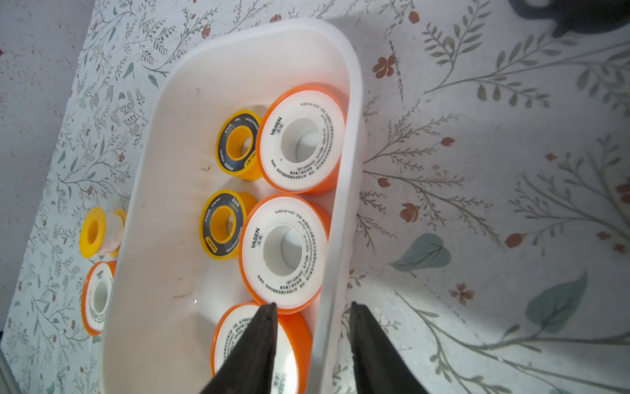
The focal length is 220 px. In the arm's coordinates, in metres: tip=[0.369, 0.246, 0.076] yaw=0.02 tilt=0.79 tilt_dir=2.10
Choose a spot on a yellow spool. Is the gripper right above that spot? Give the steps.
Yellow spool: at (228, 204)
Spot straight below the gripper: (317, 316)
Error right in the image ≈ -0.099 m
Error up in the image ≈ 0.058 m
Image right, in the arm's axes = (cos(yaw), sin(yaw)) = (cos(0.02), sin(0.02)) = (1.000, 0.020)
Image up, in the arm's axes = (-sin(yaw), cos(yaw)) = (-0.020, 1.000)
Move = error right · image right + error up · image up = -0.099 · (1.000, 0.020) + 0.058 · (-0.020, 1.000) = (-0.100, 0.056) m
Target = tip + move = (0.369, 0.246) + (-0.100, 0.056) = (0.269, 0.302) m
Distance to move = √((-0.100)² + 0.056²) = 0.115 m
Lined up (within 0.02 m)? 0.115 ≥ 0.02, so no
